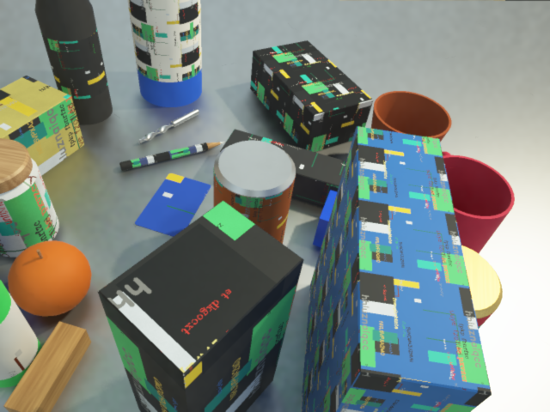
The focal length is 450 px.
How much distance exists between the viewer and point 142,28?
0.551m

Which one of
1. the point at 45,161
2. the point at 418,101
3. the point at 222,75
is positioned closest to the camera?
the point at 45,161

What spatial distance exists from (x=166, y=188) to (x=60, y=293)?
0.184 meters

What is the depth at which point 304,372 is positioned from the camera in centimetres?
38.8

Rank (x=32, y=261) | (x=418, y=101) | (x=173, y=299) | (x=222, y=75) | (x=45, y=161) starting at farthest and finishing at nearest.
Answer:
(x=222, y=75) > (x=418, y=101) > (x=45, y=161) > (x=32, y=261) > (x=173, y=299)

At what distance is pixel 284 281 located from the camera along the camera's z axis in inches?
9.80

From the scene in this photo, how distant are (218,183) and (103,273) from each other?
0.500 ft

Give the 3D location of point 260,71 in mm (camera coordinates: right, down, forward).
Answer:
(-20, -187, 631)

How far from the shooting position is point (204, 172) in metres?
0.549

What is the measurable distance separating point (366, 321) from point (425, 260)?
5.2cm

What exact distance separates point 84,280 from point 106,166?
0.189m

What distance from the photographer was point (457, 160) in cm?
46.8

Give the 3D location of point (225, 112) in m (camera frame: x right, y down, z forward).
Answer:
(-0.069, -0.132, 0.635)

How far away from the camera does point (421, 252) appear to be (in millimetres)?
240

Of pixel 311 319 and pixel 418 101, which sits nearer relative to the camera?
pixel 311 319

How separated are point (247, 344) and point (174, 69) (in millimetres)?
431

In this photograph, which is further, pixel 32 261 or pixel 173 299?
pixel 32 261

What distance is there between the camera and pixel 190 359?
0.691 feet

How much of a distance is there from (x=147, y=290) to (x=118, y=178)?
32.8cm

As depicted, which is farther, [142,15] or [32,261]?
[142,15]

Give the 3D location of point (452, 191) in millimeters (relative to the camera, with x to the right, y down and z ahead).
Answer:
(195, -16, 499)

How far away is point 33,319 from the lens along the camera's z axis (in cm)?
40.3

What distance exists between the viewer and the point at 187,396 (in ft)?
0.744
